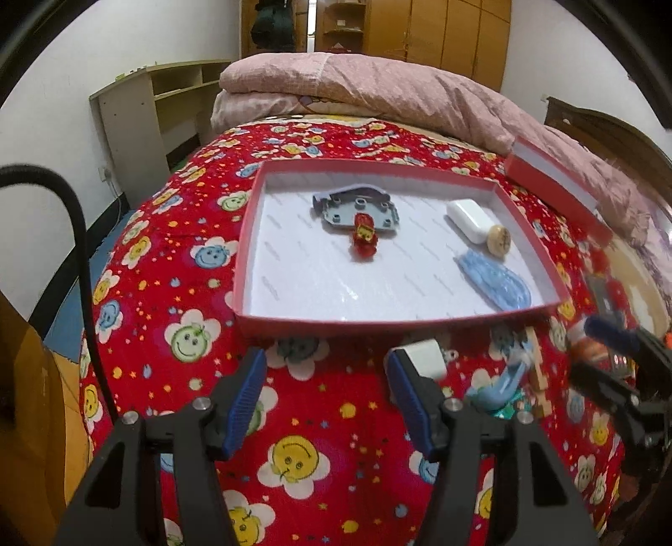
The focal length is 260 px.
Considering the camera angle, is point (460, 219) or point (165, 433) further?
point (460, 219)

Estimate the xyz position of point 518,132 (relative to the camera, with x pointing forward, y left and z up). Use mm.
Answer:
(514, -597, 479)

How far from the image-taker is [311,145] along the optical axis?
0.366 metres

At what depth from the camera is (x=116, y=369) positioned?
130 millimetres

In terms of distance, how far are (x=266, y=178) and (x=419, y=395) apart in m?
0.232

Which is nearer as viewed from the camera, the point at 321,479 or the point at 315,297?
the point at 321,479

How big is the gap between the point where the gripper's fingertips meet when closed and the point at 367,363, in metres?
0.038

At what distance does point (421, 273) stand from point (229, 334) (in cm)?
15.0

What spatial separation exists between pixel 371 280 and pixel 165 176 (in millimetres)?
1287

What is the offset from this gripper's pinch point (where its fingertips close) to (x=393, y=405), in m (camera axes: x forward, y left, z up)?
(0.010, -0.041, -0.036)

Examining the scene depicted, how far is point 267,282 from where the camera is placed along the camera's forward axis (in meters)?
0.181

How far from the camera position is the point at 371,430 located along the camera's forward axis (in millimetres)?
132

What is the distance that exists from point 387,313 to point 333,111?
0.656 m

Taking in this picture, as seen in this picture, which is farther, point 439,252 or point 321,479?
point 439,252

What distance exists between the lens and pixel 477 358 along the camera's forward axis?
0.515ft

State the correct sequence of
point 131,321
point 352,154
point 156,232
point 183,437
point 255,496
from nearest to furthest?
point 183,437 < point 255,496 < point 131,321 < point 156,232 < point 352,154

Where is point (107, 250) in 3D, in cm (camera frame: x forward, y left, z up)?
(91.2, 106.2, 18.0)

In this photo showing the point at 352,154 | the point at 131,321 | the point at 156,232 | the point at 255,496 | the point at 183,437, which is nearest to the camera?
the point at 183,437

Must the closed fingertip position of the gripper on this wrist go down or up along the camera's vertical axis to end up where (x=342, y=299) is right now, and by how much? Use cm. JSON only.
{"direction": "up", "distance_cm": 2.7}

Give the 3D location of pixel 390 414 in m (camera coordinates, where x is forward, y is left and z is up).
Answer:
(0.137, -0.039, -0.076)

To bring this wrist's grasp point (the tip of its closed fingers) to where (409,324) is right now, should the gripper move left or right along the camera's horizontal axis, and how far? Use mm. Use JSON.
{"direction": "right", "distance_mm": 48}

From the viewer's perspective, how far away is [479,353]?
15.9cm

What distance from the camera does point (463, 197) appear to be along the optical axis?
262mm

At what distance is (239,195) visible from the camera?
0.243 meters

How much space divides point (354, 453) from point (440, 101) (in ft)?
2.670

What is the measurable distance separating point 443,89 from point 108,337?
90.9 cm

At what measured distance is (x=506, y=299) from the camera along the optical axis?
0.586ft
